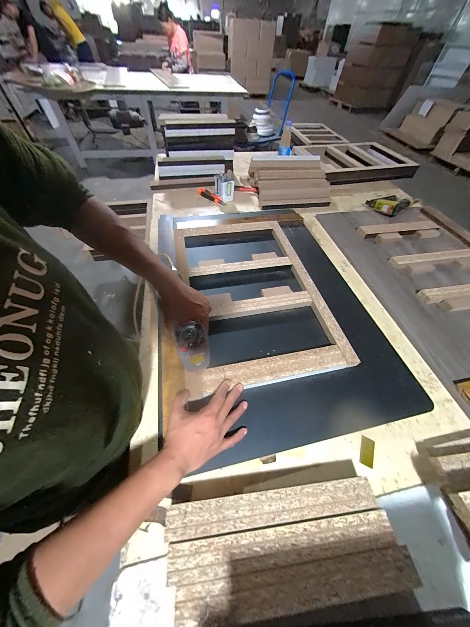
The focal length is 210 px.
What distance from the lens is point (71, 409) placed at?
216mm

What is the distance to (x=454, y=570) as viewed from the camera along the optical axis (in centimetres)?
30.3

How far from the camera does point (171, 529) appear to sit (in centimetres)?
28.7

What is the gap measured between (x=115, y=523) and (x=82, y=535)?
31 mm

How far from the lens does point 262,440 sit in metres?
0.377

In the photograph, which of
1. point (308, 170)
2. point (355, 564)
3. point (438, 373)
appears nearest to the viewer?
point (355, 564)

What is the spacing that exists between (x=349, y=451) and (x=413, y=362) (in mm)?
284

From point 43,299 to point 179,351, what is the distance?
6.50 inches

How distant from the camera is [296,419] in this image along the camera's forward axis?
1.318ft

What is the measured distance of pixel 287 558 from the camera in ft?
0.901

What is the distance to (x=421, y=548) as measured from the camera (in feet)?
1.031

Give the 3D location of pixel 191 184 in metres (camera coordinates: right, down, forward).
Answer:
(-0.205, -0.608, 0.982)

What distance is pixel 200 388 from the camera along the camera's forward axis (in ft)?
1.341

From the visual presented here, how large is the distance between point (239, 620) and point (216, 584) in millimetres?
38

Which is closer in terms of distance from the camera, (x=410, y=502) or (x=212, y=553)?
(x=212, y=553)

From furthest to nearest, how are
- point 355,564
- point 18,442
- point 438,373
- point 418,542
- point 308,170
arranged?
point 308,170 → point 438,373 → point 418,542 → point 355,564 → point 18,442

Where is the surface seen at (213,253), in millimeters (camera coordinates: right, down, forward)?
(-74, -203, 699)

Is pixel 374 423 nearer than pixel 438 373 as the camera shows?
Yes

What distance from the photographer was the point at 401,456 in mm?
386

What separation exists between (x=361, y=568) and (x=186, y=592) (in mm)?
227

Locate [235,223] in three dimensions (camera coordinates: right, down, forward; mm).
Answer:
(1, -330, 763)

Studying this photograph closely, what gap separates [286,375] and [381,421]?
19.8 centimetres

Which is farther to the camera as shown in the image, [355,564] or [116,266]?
[116,266]
